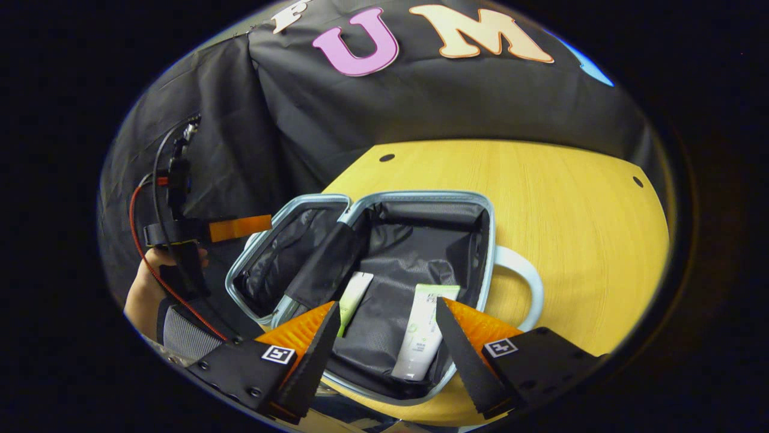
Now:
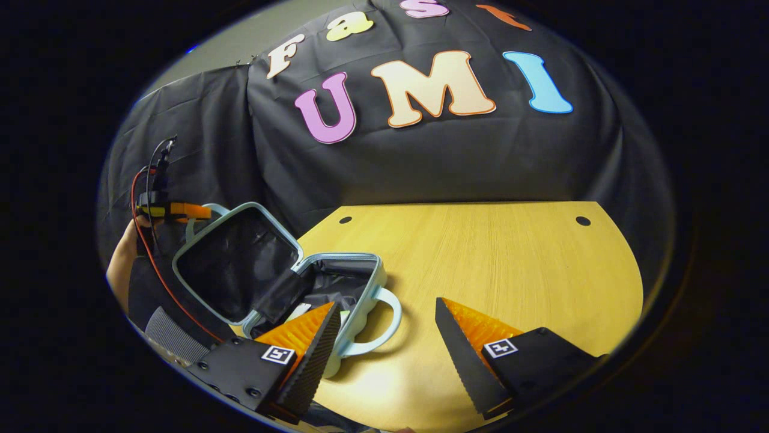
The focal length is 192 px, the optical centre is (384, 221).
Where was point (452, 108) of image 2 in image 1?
[511, 50]
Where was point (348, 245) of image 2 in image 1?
[404, 183]
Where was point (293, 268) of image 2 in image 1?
[341, 218]
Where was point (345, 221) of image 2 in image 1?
[386, 159]
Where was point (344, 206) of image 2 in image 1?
[380, 144]
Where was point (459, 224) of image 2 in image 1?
[530, 167]
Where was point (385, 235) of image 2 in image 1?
[448, 175]
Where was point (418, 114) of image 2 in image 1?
[475, 49]
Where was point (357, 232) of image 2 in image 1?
[408, 169]
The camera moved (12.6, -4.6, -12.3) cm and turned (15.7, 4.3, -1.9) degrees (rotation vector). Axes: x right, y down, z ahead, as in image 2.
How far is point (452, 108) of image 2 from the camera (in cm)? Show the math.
In image 1: (511, 50)
Lens distortion: too large to triangulate
Depth ≈ 50.7 cm
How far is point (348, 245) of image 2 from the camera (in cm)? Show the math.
In image 1: (404, 183)
Lens distortion: small
With the camera's turn undone = (404, 183) rotated by (-15.7, -4.3, 1.9) degrees = (390, 237)
Disparity in x = 390 - 348 = 42 px
Pixels from centre = 390 - 384 = 6 px
Depth = (focal length · move right - pixels from centre · move ahead) / disparity = (192 · 12.6 - 6 · (-12.3)) / 42 = (2419.2 - (-73.8)) / 42 = 2493 / 42 = 59.4 cm
